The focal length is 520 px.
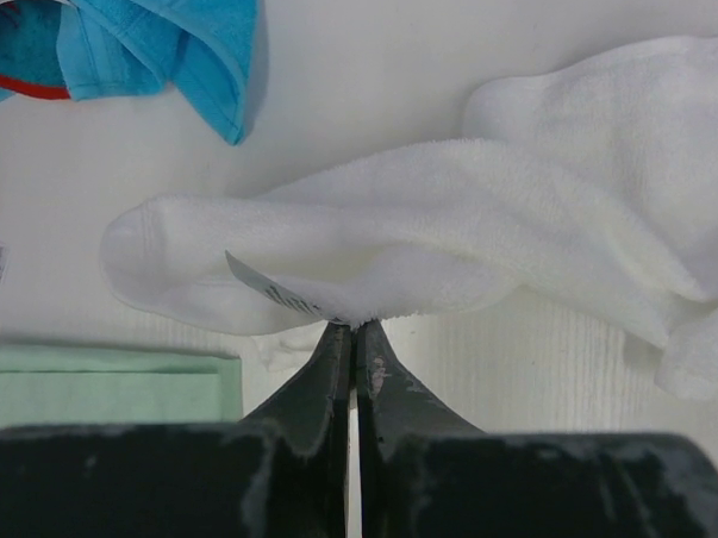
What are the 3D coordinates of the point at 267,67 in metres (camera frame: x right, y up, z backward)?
(-0.054, 0.120, -0.303)

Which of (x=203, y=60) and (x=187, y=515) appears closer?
(x=187, y=515)

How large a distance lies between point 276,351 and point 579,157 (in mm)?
200

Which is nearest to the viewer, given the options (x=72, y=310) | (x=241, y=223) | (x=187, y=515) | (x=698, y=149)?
(x=187, y=515)

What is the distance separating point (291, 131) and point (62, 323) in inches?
7.45

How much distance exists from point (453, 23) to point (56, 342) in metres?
0.310

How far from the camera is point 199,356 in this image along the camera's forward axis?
311mm

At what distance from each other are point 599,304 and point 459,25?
17.0 cm

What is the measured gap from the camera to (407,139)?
0.956 ft

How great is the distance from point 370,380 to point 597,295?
0.644ft

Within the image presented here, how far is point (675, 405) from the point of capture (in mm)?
272

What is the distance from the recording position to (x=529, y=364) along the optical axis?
283mm

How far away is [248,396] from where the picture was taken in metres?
0.309

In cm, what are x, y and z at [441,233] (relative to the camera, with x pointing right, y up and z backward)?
(3.6, 1.6, -22.7)

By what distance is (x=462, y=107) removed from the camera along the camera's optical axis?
11.27 inches

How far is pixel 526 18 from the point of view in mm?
280

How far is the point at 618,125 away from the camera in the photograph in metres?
0.264

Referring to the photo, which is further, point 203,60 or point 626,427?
point 203,60

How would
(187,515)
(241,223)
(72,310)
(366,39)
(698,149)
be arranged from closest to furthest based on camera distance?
1. (187,515)
2. (241,223)
3. (698,149)
4. (366,39)
5. (72,310)

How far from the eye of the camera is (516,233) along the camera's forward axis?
24.2 centimetres

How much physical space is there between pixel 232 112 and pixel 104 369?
0.171 meters

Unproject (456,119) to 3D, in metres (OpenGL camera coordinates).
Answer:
(0.055, 0.084, -0.287)
